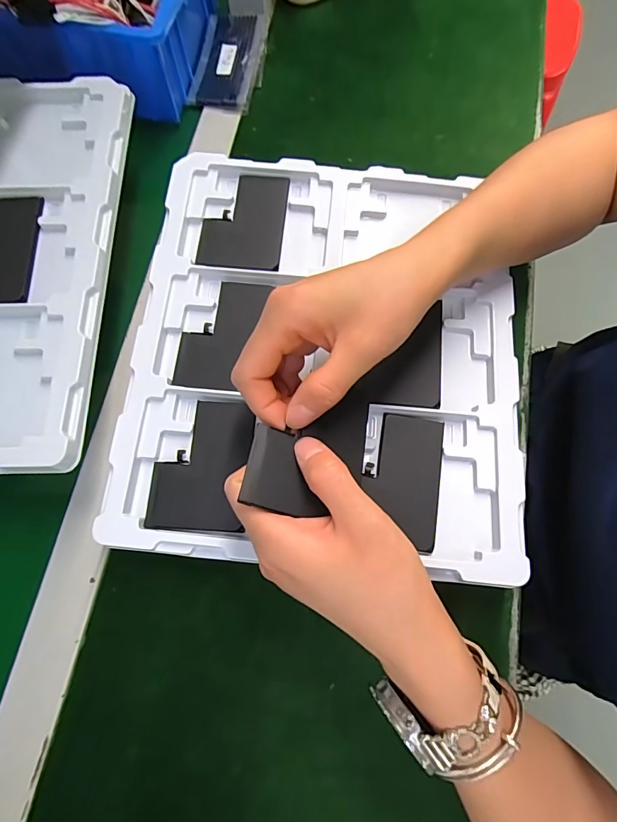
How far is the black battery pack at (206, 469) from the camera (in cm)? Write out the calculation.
Edge pixels: (199, 402), (199, 532)
Actual size ≈ 9.1 cm
Apparent size = 532 − 402 = 130 px
Focal length ≈ 410 px
Depth = focal length × actual size / apparent size = 410 × 9.1 / 130 = 28.7 cm
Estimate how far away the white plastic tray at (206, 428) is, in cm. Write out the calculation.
Edge pixels: (108, 455), (524, 455)
Actual size ≈ 32.8 cm
Apparent size = 524 − 108 = 416 px
Depth = focal length × actual size / apparent size = 410 × 32.8 / 416 = 32.3 cm
